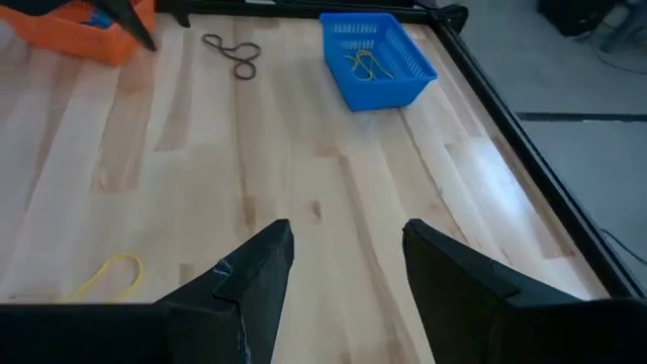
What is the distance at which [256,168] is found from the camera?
1.157ft

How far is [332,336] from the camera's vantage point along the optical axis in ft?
0.868

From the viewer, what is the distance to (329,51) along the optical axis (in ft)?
1.502

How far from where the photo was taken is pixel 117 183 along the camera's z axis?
31.7 centimetres

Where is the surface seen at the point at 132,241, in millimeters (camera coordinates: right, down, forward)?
(-165, 54, 286)

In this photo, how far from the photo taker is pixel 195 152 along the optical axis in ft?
1.160

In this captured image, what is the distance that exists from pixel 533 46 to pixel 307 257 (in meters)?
2.840

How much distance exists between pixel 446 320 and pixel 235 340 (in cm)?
5.1

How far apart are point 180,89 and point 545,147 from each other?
1.927 metres

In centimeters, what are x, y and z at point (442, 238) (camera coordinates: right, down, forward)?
(3.3, 1.6, 9.0)

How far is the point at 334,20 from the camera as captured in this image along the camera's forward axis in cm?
46.1

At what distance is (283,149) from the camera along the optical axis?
1.226 ft

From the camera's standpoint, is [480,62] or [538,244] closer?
[538,244]

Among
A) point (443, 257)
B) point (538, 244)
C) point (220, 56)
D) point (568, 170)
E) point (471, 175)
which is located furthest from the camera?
point (568, 170)

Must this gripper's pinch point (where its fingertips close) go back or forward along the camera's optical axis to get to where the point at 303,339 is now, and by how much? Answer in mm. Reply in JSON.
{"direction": "forward", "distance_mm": 151}

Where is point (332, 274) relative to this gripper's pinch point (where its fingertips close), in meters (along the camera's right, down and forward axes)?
(-0.002, 0.067, 0.186)

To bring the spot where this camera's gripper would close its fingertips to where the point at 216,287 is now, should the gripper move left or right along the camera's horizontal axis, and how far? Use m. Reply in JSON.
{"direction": "left", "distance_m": 0.031}

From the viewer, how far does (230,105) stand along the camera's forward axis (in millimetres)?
402

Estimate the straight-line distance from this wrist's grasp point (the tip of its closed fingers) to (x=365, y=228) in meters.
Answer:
0.224

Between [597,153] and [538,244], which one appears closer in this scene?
[538,244]

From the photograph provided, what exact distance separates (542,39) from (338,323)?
301.6 cm

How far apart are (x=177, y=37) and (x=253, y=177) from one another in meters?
0.271

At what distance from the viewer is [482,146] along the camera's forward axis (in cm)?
42.7

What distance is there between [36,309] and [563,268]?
41.6 cm

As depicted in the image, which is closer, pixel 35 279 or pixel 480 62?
pixel 35 279

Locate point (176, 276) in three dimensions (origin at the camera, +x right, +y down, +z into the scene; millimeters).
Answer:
(-122, 81, 274)

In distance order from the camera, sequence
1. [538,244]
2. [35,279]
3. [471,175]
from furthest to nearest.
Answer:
[471,175]
[538,244]
[35,279]
